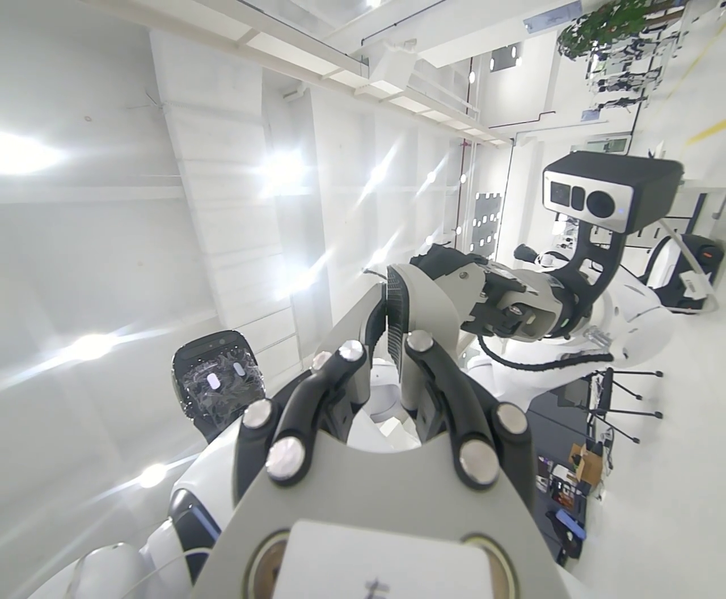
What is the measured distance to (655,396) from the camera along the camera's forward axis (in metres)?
2.46

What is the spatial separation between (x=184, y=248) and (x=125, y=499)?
3763mm

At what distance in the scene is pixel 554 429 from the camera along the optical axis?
13.126 ft

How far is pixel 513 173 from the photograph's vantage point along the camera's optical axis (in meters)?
7.26

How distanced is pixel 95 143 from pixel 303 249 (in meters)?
3.01

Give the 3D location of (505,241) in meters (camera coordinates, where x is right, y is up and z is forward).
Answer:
(3.663, 1.177, 7.686)

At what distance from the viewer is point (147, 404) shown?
3680 millimetres

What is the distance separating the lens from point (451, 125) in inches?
264.08

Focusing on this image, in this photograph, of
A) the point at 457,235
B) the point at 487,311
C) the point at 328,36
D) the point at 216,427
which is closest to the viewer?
the point at 487,311

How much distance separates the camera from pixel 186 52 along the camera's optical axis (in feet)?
11.40

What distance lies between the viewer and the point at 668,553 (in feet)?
5.30

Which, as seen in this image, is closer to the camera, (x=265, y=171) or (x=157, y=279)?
(x=157, y=279)

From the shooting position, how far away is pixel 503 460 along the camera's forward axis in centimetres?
6.4

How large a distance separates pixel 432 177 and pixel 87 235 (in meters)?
6.72

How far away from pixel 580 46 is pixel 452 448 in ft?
20.68

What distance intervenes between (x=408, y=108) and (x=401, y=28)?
1314 mm

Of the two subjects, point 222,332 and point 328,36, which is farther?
point 328,36

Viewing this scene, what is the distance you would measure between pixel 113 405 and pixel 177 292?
1.66m

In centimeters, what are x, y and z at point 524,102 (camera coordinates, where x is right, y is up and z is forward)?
(363.1, 462.8, 658.8)

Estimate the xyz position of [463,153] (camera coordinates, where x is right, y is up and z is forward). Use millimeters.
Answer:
(2399, 3887, 7736)

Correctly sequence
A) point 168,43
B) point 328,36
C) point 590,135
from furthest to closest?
point 590,135
point 328,36
point 168,43

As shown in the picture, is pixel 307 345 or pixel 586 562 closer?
pixel 586 562

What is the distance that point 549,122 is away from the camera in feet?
21.04
